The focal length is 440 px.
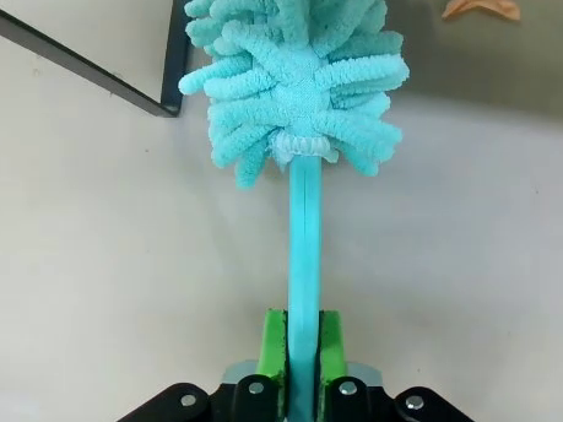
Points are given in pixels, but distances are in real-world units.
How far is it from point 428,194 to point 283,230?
7.5 centimetres

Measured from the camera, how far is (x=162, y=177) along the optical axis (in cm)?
22.5

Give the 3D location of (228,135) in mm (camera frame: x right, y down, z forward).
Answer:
(-15, -22, 126)

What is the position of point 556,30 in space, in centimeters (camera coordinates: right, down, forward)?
(15.7, -10.2, 20.3)

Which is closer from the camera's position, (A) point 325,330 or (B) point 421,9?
(A) point 325,330

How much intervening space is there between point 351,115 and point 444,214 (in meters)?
0.11

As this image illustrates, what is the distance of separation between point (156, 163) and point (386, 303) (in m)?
0.14

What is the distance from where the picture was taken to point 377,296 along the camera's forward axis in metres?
0.22

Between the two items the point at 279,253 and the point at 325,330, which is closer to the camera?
the point at 325,330

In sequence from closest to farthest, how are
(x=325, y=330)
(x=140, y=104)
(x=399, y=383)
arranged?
(x=325, y=330)
(x=140, y=104)
(x=399, y=383)

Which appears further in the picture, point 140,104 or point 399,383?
point 399,383

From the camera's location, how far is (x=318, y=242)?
0.13m

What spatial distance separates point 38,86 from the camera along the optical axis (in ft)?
0.76

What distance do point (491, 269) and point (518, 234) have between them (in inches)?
0.91

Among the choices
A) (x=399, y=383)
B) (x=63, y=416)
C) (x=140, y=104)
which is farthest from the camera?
(x=63, y=416)

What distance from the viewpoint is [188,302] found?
226mm

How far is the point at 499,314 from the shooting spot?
211 mm

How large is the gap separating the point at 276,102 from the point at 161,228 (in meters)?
0.13

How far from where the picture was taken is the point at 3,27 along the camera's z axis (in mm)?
93

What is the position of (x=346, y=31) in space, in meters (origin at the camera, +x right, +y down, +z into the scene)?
(0.018, -0.051, 0.117)

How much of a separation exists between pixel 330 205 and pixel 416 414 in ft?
0.44

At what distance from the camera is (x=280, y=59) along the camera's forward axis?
0.12 m

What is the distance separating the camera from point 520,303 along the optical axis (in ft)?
0.69
